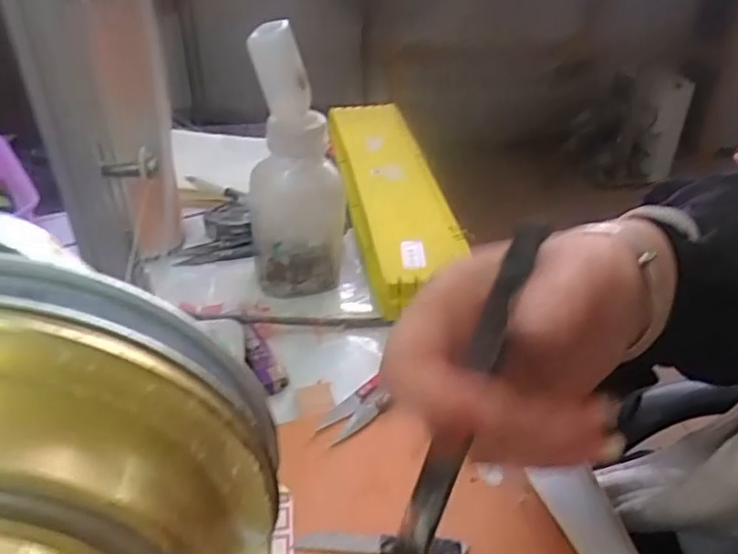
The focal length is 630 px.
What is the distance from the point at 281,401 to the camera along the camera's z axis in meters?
0.373

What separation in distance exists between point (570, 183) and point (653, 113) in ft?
1.089

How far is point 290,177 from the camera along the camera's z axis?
0.418 m

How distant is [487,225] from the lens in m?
2.078

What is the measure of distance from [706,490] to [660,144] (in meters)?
1.999

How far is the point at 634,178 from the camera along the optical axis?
206.8 cm

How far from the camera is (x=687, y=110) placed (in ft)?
6.582

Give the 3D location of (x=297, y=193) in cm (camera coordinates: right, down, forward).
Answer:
(-4.7, -5.5, 41.4)

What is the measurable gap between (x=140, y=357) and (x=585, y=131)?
7.101 ft

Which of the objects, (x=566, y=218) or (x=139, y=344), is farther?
(x=566, y=218)

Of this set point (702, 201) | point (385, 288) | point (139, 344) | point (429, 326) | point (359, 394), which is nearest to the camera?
point (139, 344)

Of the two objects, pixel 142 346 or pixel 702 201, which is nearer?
pixel 142 346

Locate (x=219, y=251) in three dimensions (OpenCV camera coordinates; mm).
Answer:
(-119, -20, 502)

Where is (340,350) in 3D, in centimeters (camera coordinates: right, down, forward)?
(-1.9, 4.9, 41.4)

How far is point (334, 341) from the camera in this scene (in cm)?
41.8

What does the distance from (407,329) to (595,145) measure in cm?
205.0

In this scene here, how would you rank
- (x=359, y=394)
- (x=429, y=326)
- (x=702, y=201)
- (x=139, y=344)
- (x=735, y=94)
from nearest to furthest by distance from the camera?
(x=139, y=344) < (x=429, y=326) < (x=702, y=201) < (x=359, y=394) < (x=735, y=94)

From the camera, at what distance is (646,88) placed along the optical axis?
1.980m

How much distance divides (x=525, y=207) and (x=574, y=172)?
0.250 metres

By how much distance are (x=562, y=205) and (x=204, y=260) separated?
5.809ft

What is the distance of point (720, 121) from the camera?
6.612 feet

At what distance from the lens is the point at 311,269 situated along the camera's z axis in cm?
44.7

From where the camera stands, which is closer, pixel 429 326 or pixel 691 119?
pixel 429 326
